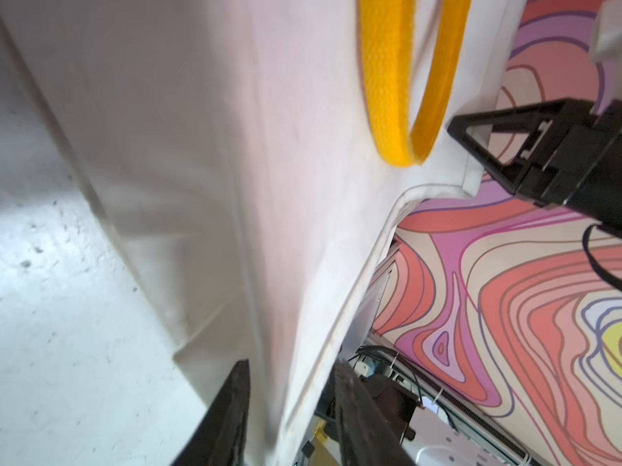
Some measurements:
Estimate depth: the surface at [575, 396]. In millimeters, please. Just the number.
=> 472
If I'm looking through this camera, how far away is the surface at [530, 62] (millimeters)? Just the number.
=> 362
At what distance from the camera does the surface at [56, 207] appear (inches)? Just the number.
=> 3.5
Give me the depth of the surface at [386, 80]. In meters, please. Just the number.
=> 0.092
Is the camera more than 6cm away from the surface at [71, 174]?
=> yes
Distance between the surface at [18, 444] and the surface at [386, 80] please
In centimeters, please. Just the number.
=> 22.2
